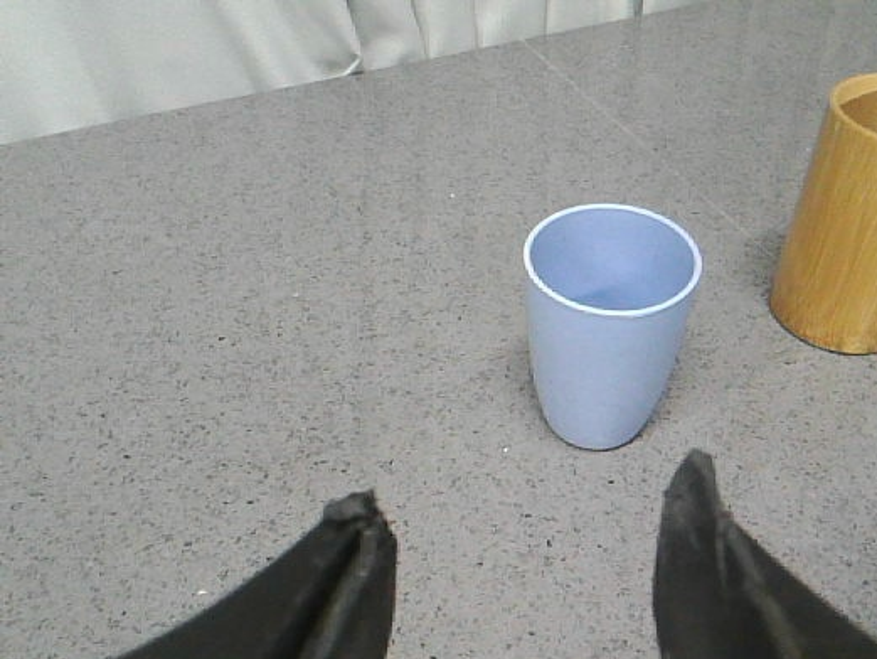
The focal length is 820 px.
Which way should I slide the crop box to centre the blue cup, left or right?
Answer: right
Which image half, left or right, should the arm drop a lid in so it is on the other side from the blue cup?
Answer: left
